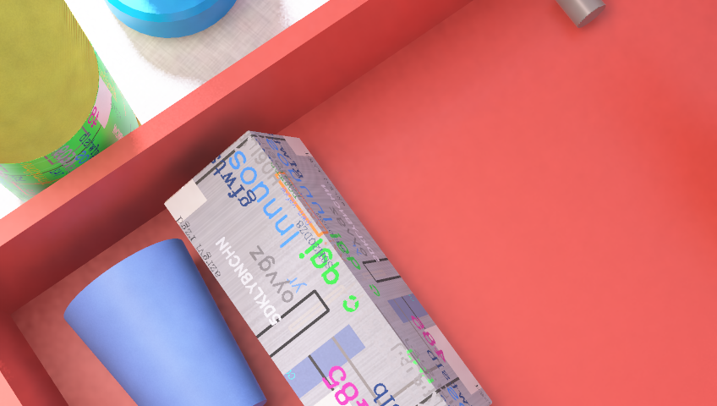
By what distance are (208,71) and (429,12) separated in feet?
0.491

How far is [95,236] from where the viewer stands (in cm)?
70.0

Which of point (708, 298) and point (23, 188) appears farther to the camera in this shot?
point (708, 298)

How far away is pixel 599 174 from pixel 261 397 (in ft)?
0.847

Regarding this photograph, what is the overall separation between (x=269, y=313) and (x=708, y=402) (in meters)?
0.277

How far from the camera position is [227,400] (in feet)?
2.119

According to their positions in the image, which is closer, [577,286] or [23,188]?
[23,188]

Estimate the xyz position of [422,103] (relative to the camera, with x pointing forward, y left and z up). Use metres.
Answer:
(0.757, -0.041, 0.064)

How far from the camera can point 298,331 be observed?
64.3 cm

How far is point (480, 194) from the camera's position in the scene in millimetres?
743

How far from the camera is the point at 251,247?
2.136 feet

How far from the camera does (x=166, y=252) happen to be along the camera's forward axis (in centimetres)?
66.6

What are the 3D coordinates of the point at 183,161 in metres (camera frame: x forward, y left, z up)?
(0.686, 0.102, 0.024)

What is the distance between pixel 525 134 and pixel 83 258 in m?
0.289

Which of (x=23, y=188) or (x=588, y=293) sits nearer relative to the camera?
(x=23, y=188)

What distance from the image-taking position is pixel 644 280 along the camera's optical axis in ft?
2.394

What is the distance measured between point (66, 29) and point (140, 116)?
0.737 ft

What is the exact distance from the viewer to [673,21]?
2.524ft

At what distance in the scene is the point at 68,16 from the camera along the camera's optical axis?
1.780 feet

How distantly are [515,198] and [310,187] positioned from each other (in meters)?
0.143

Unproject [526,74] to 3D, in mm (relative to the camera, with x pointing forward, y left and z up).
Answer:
(761, -109, 83)
